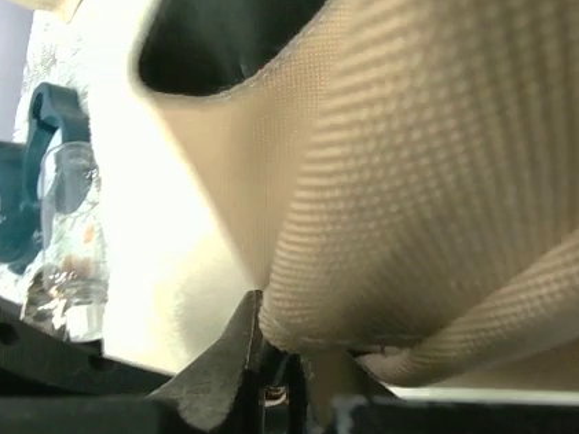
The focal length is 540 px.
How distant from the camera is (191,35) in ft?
0.399

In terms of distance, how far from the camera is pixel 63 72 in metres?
0.689

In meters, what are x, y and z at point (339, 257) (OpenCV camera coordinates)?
(0.008, 0.006, 0.086)

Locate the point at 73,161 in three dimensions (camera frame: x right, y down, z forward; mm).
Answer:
(-223, -57, 554)

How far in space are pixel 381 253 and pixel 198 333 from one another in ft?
0.594

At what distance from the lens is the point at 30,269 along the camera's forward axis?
26.23 inches

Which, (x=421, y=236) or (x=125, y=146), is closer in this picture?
(x=421, y=236)

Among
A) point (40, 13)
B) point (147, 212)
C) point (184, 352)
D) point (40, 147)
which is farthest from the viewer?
point (40, 13)

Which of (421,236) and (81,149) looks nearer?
(421,236)

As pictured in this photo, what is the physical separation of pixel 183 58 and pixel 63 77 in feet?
2.093

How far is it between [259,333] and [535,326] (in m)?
0.054

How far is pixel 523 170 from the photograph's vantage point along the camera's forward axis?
71 millimetres

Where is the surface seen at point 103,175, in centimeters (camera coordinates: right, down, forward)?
(-12.5, -2.8, 36.2)

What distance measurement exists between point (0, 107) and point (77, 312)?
495 mm

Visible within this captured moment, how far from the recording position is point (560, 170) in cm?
7.1

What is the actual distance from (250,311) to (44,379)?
0.079 m

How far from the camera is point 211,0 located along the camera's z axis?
120 millimetres

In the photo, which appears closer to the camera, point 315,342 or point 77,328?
point 315,342

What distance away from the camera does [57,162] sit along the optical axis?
0.556 meters

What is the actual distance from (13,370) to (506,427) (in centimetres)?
15.5

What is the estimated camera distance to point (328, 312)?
0.321 feet

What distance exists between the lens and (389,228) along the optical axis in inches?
3.13

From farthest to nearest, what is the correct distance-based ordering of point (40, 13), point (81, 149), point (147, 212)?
point (40, 13)
point (81, 149)
point (147, 212)
